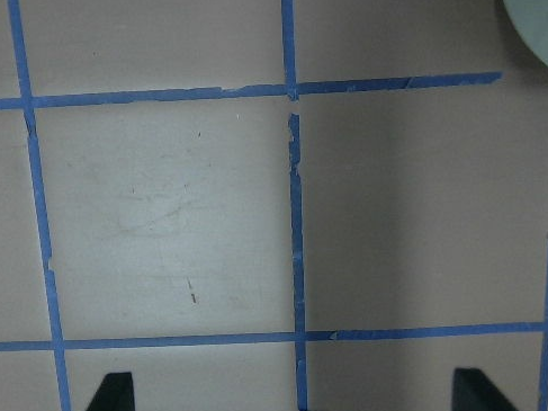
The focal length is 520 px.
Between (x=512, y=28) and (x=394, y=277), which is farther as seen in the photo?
(x=394, y=277)

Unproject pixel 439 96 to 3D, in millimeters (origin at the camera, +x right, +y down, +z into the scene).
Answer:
(146, -96, 464)

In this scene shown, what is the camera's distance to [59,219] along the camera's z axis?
479 millimetres

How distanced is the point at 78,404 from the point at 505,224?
1.488 feet

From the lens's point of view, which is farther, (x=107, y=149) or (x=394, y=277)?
(x=394, y=277)

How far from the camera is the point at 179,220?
1.581ft

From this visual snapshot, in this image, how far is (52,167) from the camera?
468 mm

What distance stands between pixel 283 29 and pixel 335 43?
0.047 m

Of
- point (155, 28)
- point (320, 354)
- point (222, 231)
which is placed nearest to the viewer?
point (155, 28)

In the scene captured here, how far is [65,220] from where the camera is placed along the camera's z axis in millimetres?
479

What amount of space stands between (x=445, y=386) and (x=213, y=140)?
333mm

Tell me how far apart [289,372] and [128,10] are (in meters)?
0.370

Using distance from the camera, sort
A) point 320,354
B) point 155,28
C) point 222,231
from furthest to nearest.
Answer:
point 320,354 > point 222,231 > point 155,28

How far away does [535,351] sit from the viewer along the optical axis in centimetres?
52.3

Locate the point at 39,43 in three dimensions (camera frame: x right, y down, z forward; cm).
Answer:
(-20.5, -14.2, 44.3)

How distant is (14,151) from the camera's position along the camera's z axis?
0.464 m

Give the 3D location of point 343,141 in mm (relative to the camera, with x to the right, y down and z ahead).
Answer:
(63, -58, 471)

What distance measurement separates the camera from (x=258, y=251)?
1.614ft

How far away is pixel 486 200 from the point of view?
1.596 feet

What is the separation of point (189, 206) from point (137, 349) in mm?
155

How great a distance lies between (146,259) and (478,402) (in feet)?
1.303

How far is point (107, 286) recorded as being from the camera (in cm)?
49.5

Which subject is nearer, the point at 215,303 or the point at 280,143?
the point at 280,143
